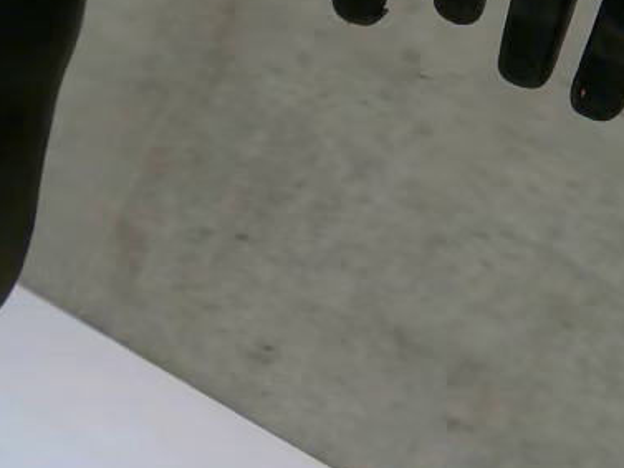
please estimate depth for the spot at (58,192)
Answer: The spot at (58,192) sits about 27.6 in away.
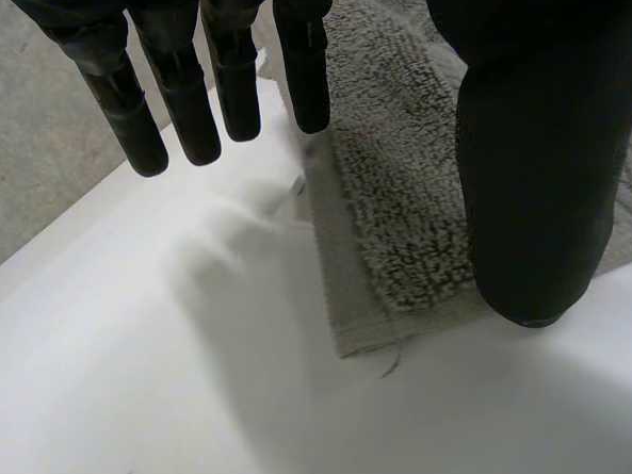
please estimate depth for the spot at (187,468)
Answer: The spot at (187,468) sits about 4.8 in away.
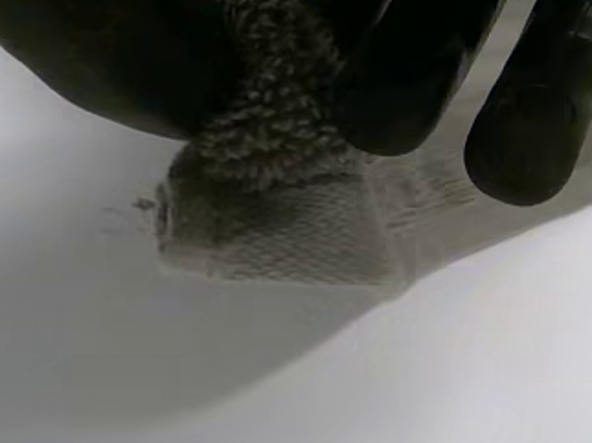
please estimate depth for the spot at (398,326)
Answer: The spot at (398,326) sits about 11.0 in away.
